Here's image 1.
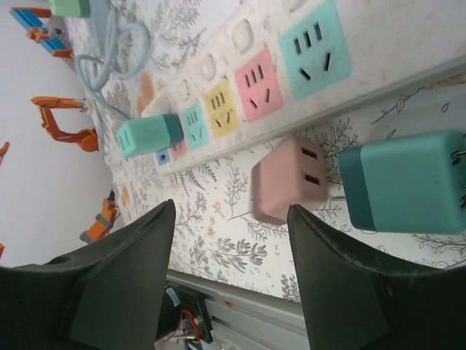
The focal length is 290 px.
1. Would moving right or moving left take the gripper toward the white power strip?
right
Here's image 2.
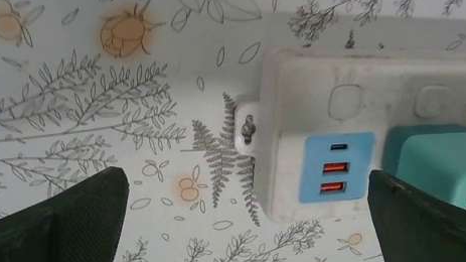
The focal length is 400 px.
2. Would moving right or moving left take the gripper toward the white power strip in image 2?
right
